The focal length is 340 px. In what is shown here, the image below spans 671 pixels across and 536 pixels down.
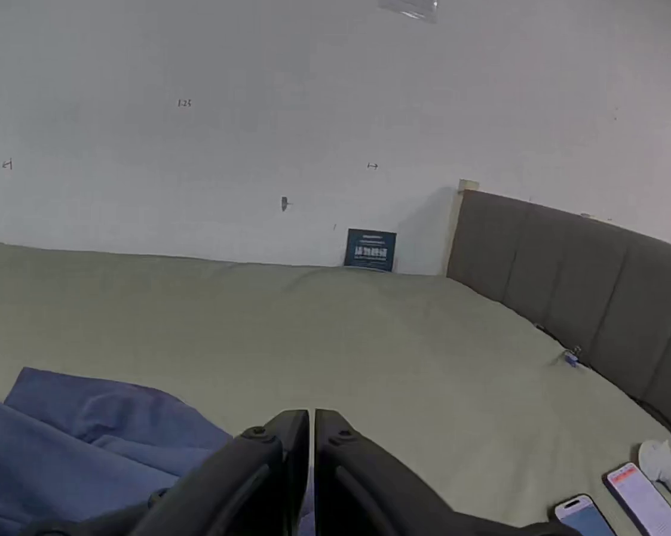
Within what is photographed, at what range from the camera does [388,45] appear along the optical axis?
0.953 meters

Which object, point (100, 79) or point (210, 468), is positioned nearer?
point (210, 468)

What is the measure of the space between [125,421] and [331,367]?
31.1 centimetres

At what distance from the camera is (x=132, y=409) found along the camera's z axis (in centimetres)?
32.4

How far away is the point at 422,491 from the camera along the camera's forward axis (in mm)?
63

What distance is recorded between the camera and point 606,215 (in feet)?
4.741

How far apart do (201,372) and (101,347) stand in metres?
0.175

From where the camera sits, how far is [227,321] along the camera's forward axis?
0.608 m

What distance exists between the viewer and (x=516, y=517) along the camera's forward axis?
0.269 m

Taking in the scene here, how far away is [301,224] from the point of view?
1065 mm

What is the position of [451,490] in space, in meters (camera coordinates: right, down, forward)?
(0.131, 0.242, 0.308)

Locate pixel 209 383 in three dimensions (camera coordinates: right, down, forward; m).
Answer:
(-0.170, 0.159, 0.425)

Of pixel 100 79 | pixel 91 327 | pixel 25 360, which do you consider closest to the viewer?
pixel 25 360

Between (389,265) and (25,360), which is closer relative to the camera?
(25,360)

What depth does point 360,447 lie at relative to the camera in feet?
0.266

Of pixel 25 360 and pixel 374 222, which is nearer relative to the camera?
pixel 25 360

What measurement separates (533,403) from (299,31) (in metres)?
1.107

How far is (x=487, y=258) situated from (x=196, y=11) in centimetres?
113.6

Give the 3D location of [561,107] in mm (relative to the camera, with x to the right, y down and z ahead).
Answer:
(1012, -700, 1186)

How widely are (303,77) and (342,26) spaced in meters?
0.223

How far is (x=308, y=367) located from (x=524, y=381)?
0.367 meters

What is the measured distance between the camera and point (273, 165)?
38.85 inches

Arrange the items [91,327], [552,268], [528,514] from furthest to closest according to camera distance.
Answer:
1. [552,268]
2. [91,327]
3. [528,514]
